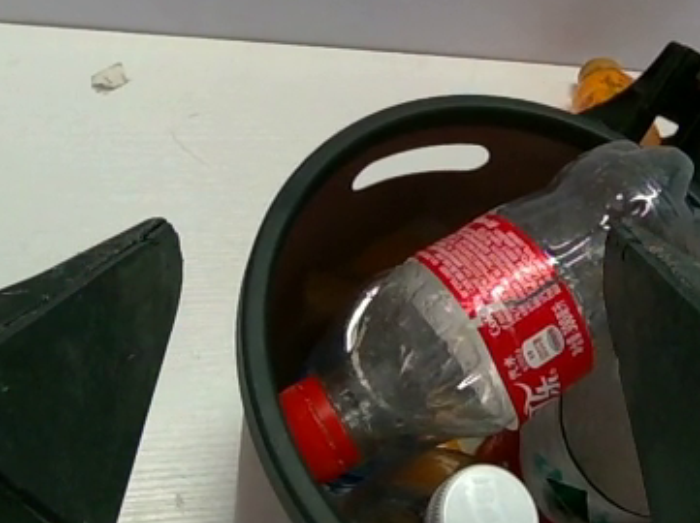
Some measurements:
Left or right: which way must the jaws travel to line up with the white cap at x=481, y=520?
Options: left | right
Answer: right
